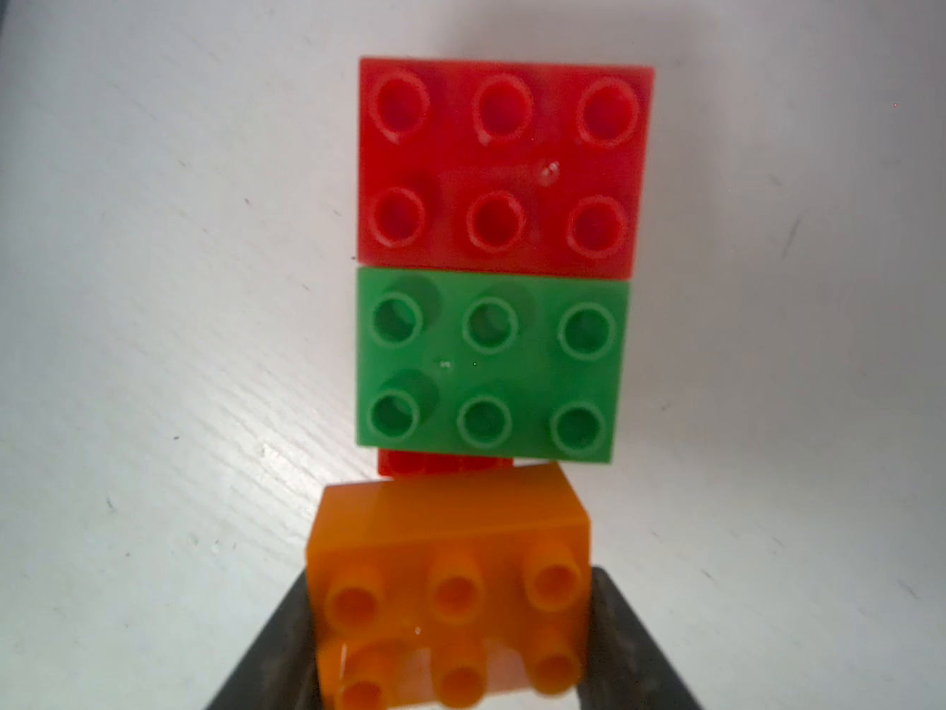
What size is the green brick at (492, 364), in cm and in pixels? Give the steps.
True size ~ 4.5 cm
Edge pixels: (358, 357), (620, 372)
Size in the image = sqrt((620 - 358)**2 + (372 - 357)**2) = 262 px
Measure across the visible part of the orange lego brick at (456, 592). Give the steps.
True size ~ 4.2 cm
Edge pixels: (312, 608), (590, 579)
Size in the image = sqrt((590 - 312)**2 + (608 - 579)**2) = 280 px
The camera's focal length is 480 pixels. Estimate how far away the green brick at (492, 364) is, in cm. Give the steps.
Distance = focal length * true size / size in the image = 480 * 4.5 / 262 = 8.2 cm
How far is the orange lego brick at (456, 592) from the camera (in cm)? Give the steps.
Distance = focal length * true size / size in the image = 480 * 4.2 / 280 = 7.2 cm
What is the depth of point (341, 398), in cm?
12.6
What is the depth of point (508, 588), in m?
0.073
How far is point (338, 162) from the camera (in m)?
0.114
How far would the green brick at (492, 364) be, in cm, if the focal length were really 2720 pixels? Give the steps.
Distance = focal length * true size / size in the image = 2720 * 4.5 / 262 = 46.7 cm
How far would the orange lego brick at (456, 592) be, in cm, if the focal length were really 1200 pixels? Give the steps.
Distance = focal length * true size / size in the image = 1200 * 4.2 / 280 = 18.0 cm
